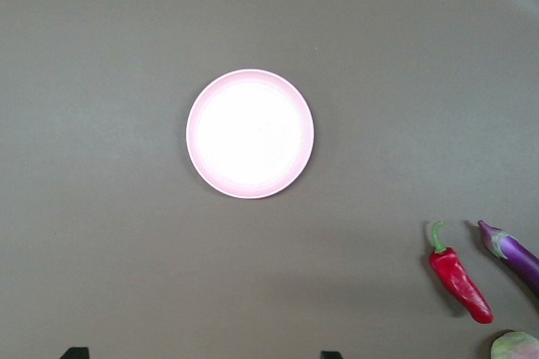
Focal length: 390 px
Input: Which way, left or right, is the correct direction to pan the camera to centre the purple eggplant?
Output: right
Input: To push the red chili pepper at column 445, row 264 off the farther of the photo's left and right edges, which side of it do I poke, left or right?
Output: right
